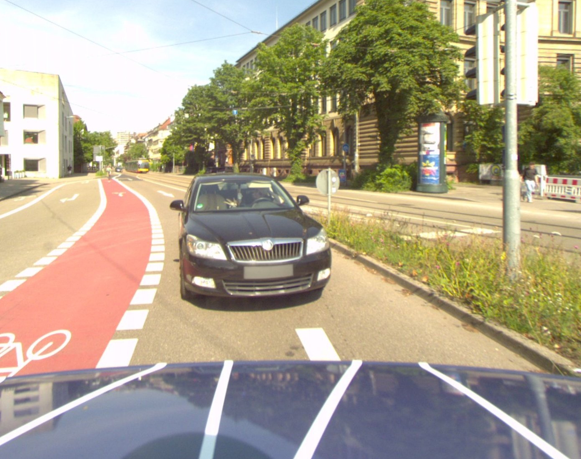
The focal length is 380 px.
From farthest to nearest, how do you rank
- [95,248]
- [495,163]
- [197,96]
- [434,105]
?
[197,96], [495,163], [434,105], [95,248]

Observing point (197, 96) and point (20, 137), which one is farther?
point (197, 96)

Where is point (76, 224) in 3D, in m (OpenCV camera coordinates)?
(-6.62, -0.10, 10.86)

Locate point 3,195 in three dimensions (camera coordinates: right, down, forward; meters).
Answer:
(-16.91, -1.86, 19.81)

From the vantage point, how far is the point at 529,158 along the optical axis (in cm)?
2733

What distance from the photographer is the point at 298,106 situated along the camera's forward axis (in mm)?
39293

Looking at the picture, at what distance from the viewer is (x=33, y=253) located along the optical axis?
23.7 feet

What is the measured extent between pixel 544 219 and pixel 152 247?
1198cm

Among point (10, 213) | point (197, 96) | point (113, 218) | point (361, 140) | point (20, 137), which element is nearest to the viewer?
point (113, 218)

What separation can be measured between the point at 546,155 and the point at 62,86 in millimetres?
53241

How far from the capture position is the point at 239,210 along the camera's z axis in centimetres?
579

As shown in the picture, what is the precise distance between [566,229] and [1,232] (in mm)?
15072

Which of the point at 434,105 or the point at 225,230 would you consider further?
the point at 434,105

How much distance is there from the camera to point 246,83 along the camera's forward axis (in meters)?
36.9

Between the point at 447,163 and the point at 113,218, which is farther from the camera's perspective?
the point at 447,163

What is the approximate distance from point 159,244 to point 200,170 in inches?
2284

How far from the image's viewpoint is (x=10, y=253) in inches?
283

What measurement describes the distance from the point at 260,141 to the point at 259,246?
53.8 meters

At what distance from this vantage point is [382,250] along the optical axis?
20.9ft

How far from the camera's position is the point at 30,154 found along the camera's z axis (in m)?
42.9

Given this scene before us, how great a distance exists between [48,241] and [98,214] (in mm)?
5022

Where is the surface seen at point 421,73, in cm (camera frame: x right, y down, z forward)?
(807, -988, 2447)

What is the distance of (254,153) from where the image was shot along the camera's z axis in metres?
58.2
